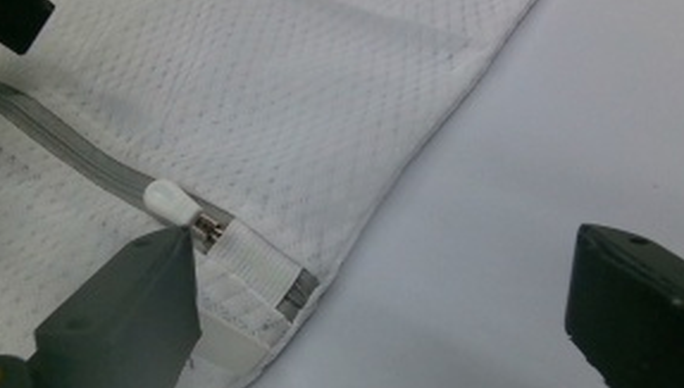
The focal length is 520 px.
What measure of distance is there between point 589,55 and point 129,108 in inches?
7.20

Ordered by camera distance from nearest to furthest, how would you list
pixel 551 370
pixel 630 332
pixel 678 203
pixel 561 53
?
pixel 630 332
pixel 551 370
pixel 678 203
pixel 561 53

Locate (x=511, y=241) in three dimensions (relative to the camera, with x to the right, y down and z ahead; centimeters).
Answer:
(5.2, 1.5, 15.9)

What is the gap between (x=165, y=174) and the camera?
0.606ft

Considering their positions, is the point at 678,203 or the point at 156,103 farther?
the point at 156,103

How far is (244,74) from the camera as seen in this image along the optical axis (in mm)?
217

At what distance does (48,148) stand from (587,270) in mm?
194

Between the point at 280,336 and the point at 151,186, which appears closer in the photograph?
the point at 280,336

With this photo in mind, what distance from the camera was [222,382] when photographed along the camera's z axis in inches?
5.52

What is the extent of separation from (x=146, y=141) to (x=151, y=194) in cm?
3.7

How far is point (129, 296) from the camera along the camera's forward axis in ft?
0.238

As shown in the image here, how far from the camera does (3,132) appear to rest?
208 mm

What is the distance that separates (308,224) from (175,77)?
9.9 centimetres

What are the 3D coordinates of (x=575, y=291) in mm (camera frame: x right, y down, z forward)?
(42, 18, 93)

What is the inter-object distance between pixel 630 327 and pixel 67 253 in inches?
6.39

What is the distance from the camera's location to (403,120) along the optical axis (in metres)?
0.191

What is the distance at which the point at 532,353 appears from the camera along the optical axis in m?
0.138

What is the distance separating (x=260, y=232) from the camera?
0.167 meters

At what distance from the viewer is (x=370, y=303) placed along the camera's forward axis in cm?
15.1

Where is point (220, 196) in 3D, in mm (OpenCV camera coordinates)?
(-42, 1, 177)

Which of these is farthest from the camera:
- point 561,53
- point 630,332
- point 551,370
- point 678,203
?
point 561,53

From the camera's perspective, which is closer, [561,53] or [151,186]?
[151,186]
